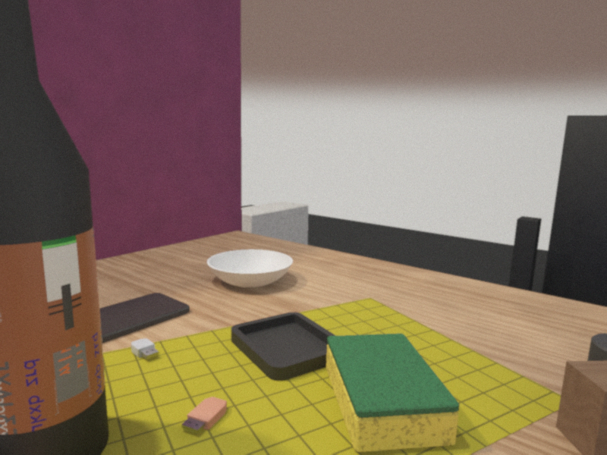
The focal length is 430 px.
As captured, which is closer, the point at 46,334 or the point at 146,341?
the point at 46,334

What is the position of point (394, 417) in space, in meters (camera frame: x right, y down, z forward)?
(0.061, 0.128, 0.291)

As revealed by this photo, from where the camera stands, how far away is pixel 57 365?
0.250 metres

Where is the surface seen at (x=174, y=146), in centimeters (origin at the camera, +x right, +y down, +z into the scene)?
(-24.2, -15.1, 81.2)

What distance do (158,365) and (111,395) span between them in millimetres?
54

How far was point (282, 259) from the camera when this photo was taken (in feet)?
2.182

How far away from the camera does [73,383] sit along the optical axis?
0.851 feet

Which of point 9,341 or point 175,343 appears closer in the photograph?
point 9,341

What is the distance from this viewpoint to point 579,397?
302 mm

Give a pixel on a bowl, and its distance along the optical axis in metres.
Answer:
(250, 265), 0.679 metres

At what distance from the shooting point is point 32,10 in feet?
1.967

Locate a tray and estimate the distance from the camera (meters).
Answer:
(283, 344), 0.438 meters

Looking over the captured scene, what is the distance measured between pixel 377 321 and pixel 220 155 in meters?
0.541

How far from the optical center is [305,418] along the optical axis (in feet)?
1.077

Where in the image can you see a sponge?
[389, 393]

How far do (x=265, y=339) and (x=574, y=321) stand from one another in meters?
0.374

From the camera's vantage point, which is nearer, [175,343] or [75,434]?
[75,434]

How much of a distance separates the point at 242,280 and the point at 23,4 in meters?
0.403

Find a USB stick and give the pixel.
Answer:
(144,349)

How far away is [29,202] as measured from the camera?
227 millimetres

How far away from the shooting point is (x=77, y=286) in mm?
255
